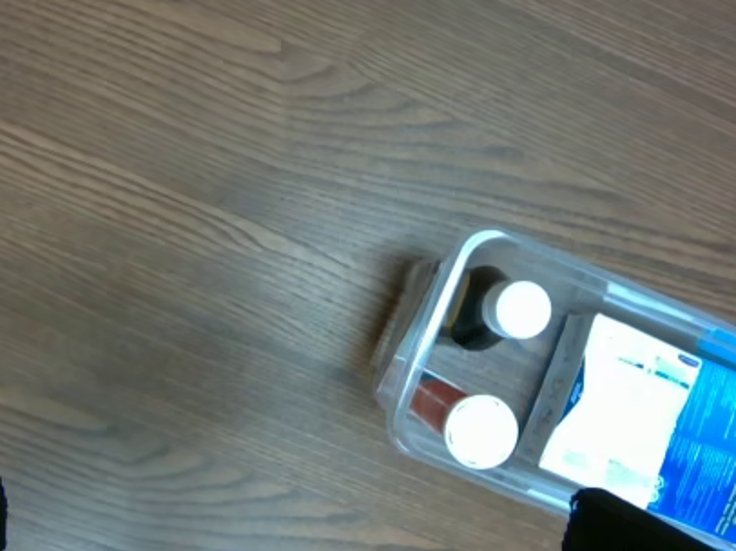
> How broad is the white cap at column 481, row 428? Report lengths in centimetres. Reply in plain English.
I'd say 3 centimetres.
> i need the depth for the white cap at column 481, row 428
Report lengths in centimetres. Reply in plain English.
It's about 27 centimetres away.
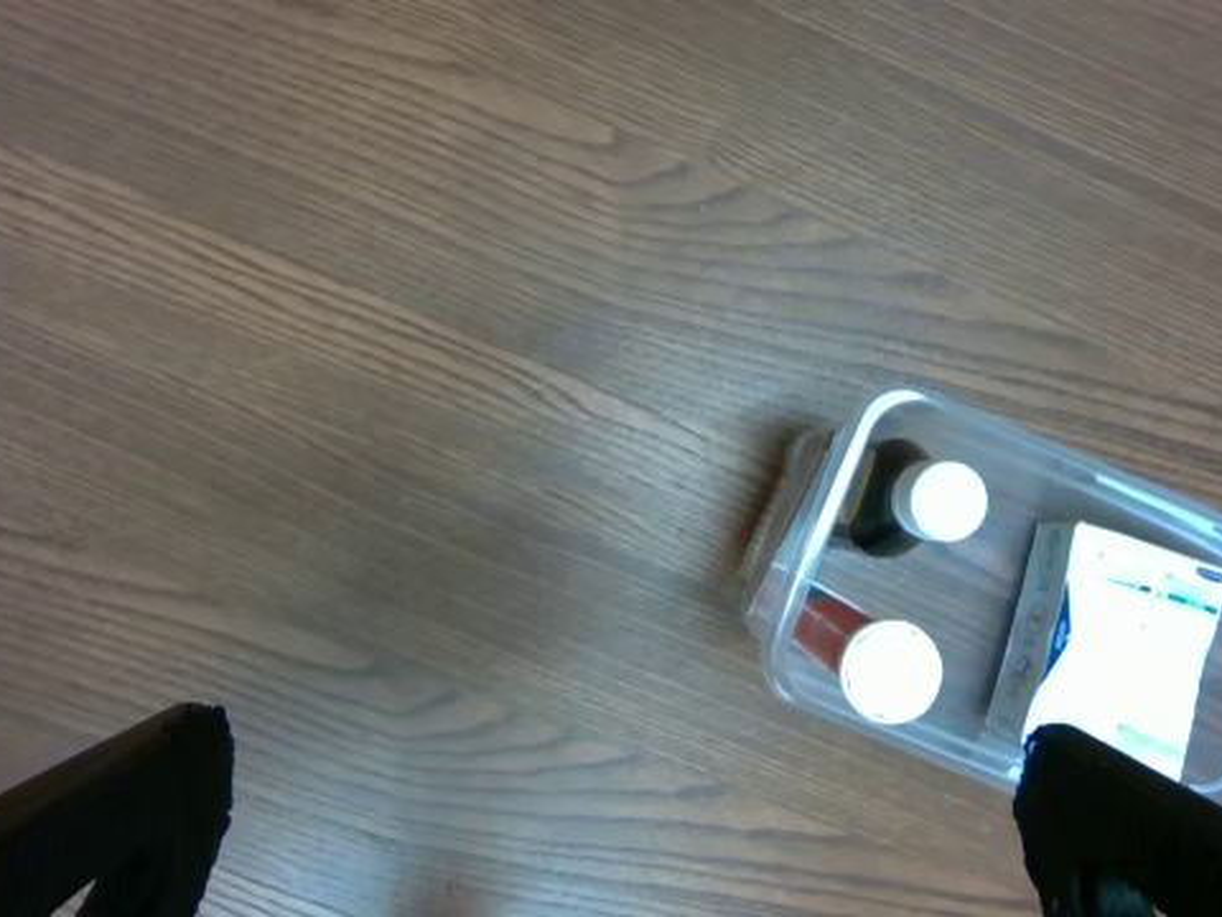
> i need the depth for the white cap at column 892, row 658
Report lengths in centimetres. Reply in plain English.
It's about 27 centimetres away.
